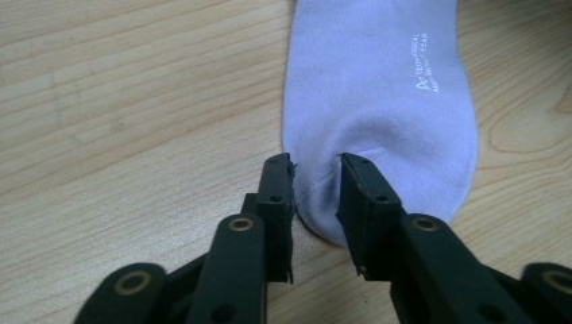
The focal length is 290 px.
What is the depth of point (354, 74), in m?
0.116
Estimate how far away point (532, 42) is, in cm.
15.2
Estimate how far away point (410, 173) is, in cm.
9.9
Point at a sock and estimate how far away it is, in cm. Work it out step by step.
Position in the image: (378, 104)
Edges: (283, 122), (474, 122)
Apparent size = 474 - 283 = 191 px
Physical size ≈ 7.0 cm
Depth = focal length · physical size / apparent size = 290 · 7.0 / 191 = 10.6 cm
